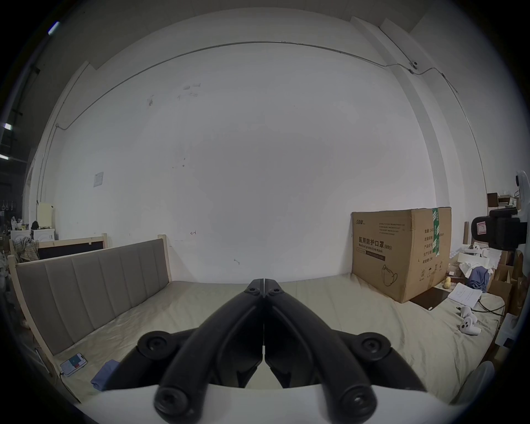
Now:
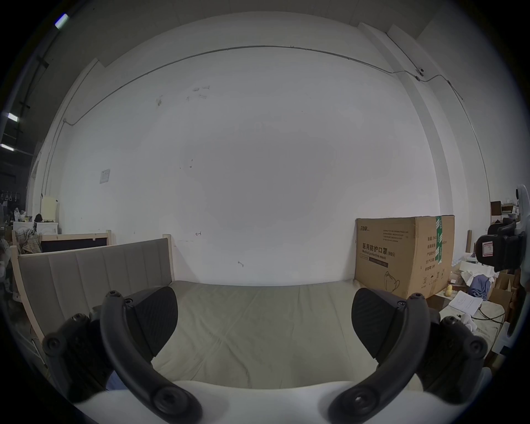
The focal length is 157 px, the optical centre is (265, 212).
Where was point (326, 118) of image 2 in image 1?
[318, 112]
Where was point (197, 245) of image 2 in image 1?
[192, 244]
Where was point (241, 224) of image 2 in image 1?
[236, 221]
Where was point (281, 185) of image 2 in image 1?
[275, 181]
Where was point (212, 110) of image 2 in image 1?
[204, 108]
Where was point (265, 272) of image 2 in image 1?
[261, 269]
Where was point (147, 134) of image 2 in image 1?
[139, 134]
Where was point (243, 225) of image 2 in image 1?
[238, 222]
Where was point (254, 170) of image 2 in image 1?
[247, 167]
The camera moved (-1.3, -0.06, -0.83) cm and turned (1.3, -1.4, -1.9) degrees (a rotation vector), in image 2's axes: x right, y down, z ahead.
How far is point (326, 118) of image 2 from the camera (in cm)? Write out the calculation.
Match in image 1: (318, 112)
Lens distortion: too large to triangulate
Depth by eye: about 117.9 cm
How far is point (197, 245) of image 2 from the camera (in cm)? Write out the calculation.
Match in image 1: (192, 244)
Lens distortion: too large to triangulate
Depth by eye: about 113.6 cm
